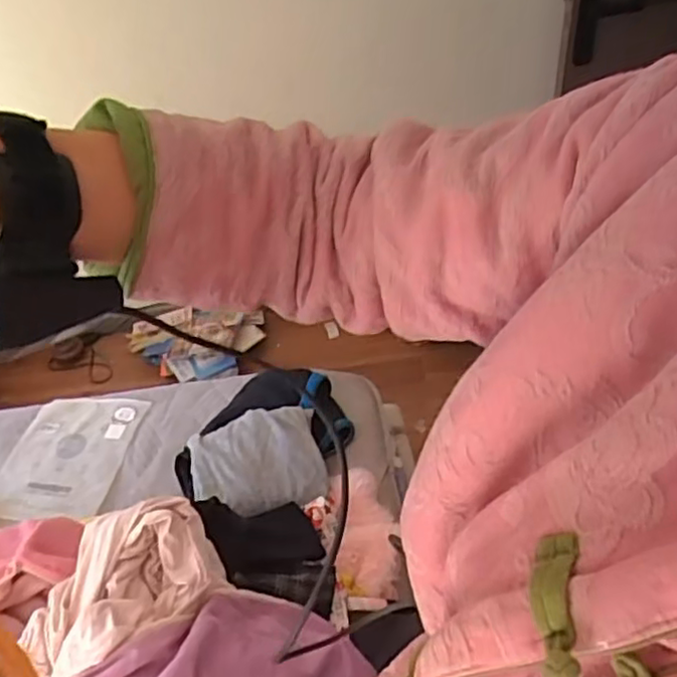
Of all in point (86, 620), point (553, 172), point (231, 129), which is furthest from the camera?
point (86, 620)

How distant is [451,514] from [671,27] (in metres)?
1.711

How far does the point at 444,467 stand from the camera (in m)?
0.311

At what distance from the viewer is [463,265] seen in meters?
0.333

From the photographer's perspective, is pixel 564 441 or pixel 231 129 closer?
pixel 564 441

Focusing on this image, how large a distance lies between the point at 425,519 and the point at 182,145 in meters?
0.224

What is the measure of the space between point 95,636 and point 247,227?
53.7 cm

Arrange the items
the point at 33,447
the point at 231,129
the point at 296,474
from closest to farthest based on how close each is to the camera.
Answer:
the point at 231,129 < the point at 296,474 < the point at 33,447

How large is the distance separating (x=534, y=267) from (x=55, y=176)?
0.223m

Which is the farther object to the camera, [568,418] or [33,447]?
[33,447]

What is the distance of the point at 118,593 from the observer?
0.737m

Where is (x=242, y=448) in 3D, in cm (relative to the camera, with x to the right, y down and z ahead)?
(-15.6, 18.0, 109.9)

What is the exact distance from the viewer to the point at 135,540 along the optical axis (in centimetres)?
77.4

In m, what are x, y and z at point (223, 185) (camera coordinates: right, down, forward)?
(-0.059, -0.079, 0.347)

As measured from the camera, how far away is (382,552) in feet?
3.303

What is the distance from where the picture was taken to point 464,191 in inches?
12.51

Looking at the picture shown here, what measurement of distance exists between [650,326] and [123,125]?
0.258 m

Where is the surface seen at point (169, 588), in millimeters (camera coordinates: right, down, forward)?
(-191, 283, 761)

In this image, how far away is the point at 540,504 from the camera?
0.779 feet

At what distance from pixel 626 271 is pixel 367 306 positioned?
0.614 ft

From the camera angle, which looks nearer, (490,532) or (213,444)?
(490,532)

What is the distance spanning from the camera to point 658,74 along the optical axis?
0.268m

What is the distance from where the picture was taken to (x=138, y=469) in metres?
1.242
